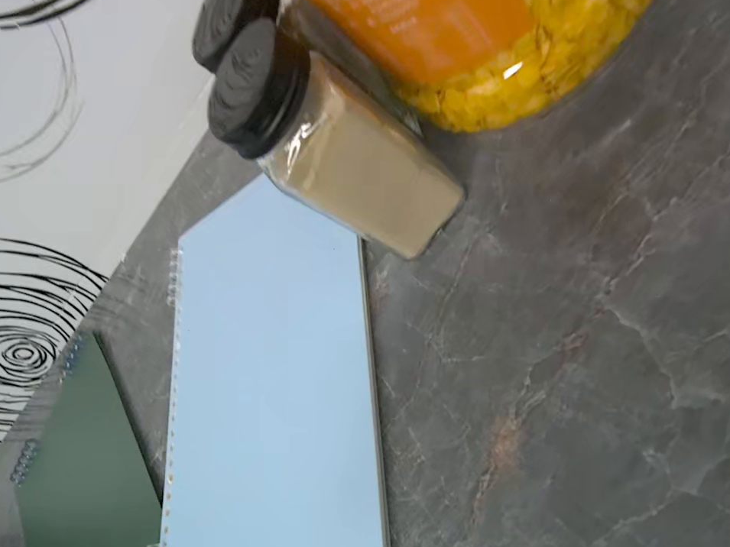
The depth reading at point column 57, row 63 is 447 mm.
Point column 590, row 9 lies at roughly 183 mm from the camera.
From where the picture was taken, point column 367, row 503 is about 224 mm away.
